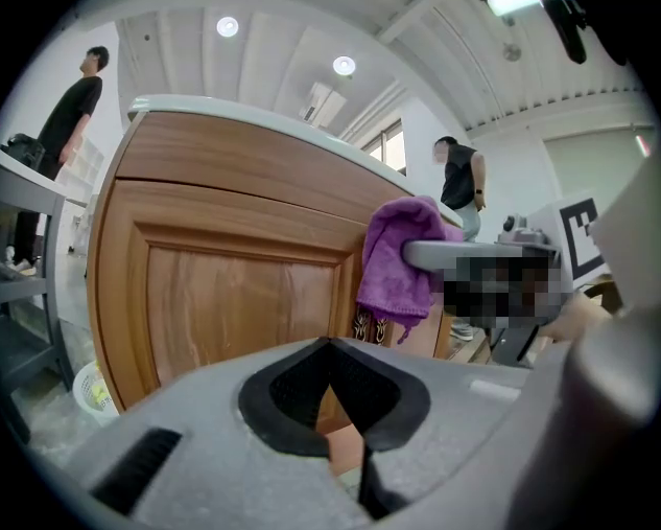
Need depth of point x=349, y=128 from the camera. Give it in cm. I'd say 392 cm.
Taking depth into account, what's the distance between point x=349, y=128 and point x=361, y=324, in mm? I get 5714 mm.
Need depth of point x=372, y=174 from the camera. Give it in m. Around 0.18 m.
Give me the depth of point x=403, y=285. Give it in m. Close to 0.14 m.
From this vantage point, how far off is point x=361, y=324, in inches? Close to 7 in.
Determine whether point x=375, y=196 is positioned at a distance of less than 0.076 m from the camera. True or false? false
